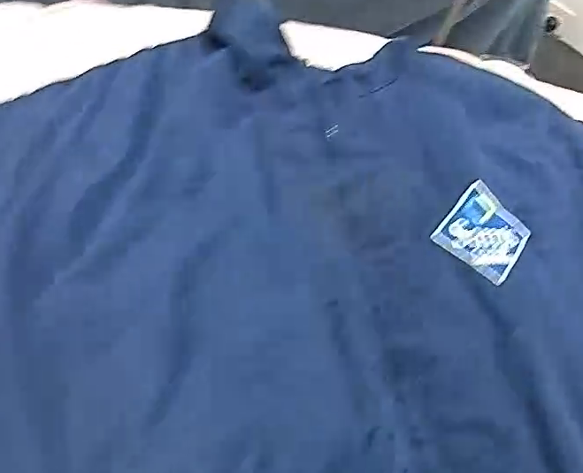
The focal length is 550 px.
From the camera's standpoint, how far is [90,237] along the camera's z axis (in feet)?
0.909

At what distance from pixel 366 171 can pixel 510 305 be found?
0.400 feet

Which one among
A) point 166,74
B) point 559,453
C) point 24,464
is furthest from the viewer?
point 166,74

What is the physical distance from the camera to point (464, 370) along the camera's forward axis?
286 millimetres

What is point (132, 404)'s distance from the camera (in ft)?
0.762

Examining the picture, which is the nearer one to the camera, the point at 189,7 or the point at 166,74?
the point at 166,74

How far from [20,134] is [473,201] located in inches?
11.33

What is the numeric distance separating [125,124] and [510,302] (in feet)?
0.842

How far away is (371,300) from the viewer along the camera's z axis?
0.300 m

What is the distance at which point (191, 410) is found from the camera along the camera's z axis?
237 millimetres

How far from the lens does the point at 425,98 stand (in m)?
0.375

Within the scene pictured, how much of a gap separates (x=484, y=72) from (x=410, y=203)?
15.0 centimetres

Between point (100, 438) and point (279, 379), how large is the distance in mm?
90

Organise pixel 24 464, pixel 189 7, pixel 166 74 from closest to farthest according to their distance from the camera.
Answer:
pixel 24 464 < pixel 166 74 < pixel 189 7

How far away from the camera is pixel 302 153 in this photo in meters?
0.348

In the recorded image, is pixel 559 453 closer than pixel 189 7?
Yes

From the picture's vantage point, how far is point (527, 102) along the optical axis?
409mm

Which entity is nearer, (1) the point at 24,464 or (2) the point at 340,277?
(1) the point at 24,464

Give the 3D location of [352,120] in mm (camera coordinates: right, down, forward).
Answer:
(40, -80, 364)

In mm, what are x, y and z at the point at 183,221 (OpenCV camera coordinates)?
(-59, -9, 298)

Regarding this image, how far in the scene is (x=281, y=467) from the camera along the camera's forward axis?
230 millimetres

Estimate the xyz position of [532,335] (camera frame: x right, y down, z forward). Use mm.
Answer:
(147, 54, 308)

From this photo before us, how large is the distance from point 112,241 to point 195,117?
0.102 metres
